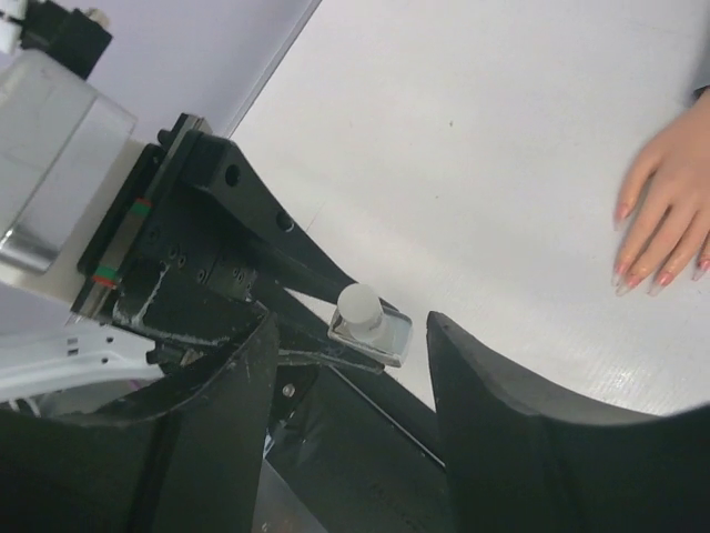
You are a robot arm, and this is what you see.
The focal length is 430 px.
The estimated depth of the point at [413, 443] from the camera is 43.6 cm.
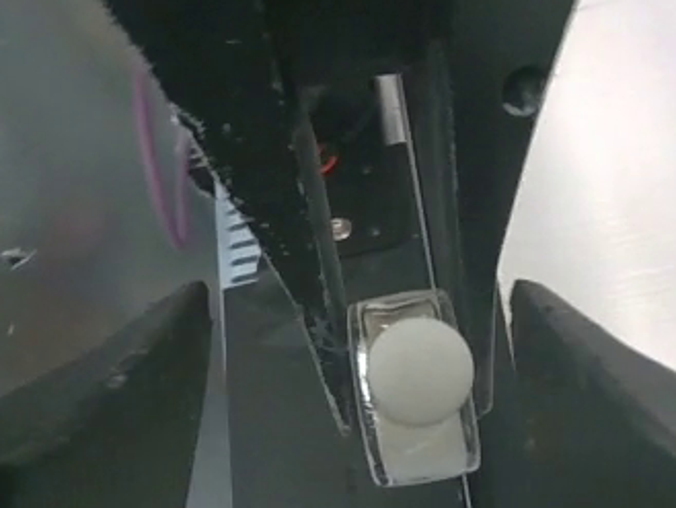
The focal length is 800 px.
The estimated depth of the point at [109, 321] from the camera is 51.5 cm.
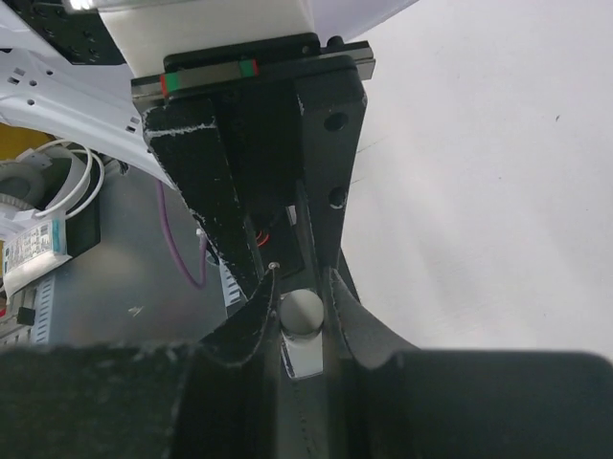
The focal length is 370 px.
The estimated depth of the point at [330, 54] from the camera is 11.6 cm.
